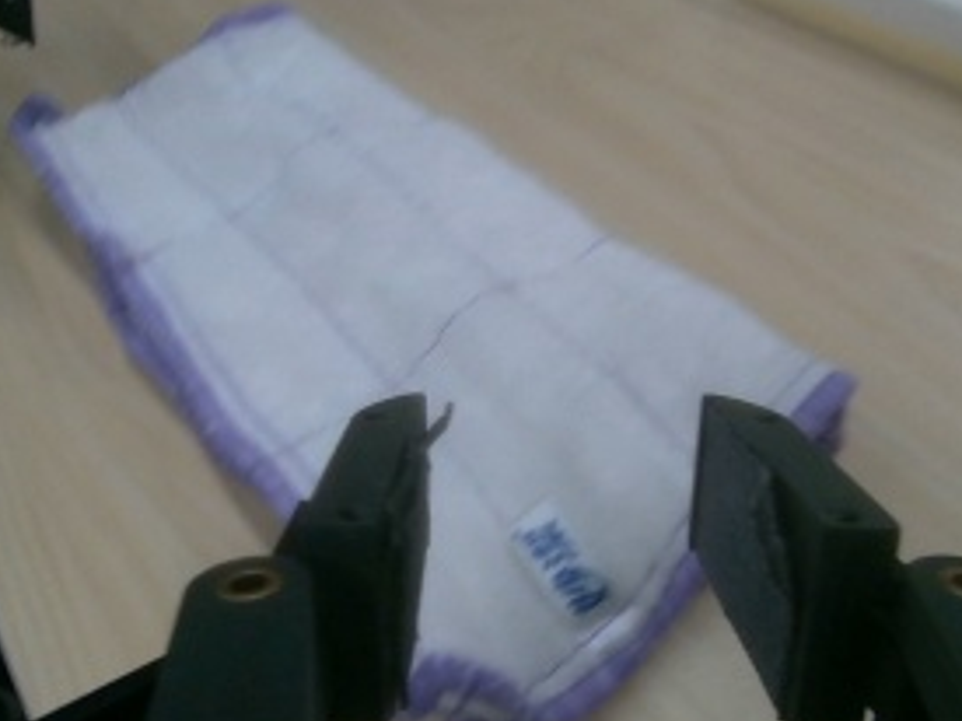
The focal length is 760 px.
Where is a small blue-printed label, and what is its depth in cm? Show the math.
Pixel: (568, 579)
Edges: (526, 515), (592, 610)
Size in pixels = sqrt((592 - 526)^2 + (610 - 515)^2) = 116 px
Real size: about 2.6 cm
Depth = focal length * real size / size in pixels = 760 * 2.6 / 116 = 17.0 cm
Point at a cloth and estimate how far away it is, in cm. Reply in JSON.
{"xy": [348, 267], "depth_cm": 22.7}
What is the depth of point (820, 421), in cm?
18.3
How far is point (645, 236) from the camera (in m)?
0.24
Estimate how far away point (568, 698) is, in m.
0.15
